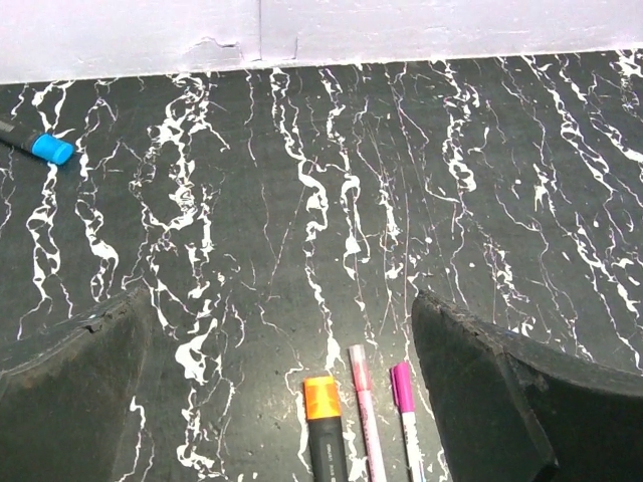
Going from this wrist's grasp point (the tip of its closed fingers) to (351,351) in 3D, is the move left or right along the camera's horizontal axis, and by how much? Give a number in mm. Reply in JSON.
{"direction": "right", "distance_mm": 40}

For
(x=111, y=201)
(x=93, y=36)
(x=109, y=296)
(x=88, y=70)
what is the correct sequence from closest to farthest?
(x=109, y=296)
(x=111, y=201)
(x=93, y=36)
(x=88, y=70)

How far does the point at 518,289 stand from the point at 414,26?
331mm

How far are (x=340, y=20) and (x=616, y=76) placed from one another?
0.378 metres

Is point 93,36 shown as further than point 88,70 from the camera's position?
No

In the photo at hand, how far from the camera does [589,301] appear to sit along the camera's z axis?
1.455 ft

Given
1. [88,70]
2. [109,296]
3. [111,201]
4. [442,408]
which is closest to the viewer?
[442,408]

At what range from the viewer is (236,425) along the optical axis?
35.4 centimetres

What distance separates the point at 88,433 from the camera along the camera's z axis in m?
0.098

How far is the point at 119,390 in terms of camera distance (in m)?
0.116

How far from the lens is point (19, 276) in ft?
1.262

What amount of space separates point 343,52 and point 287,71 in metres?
0.073

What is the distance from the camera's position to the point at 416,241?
0.452 m

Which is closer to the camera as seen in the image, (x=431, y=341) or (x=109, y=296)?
(x=431, y=341)

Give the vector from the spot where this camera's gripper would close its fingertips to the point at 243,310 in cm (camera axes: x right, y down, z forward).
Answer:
(-5.8, 4.5, 24.9)

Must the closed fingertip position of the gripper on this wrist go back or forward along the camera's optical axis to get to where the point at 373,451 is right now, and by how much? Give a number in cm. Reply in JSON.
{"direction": "forward", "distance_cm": 20.2}

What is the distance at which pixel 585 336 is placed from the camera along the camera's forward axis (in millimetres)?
426

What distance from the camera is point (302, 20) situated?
0.499 metres

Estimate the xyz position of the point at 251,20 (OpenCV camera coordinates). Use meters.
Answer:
(-0.080, -0.250, 0.488)

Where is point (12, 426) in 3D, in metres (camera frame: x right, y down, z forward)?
(-0.053, 0.032, 0.070)

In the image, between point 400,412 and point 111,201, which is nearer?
point 400,412

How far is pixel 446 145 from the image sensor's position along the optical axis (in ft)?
1.686

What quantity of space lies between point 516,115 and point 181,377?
0.484 metres

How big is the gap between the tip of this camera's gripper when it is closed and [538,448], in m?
0.089

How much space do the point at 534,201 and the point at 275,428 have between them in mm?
362

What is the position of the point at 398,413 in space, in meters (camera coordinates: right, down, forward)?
(0.065, 0.147, 0.375)

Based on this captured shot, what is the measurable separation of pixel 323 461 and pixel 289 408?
0.050 meters
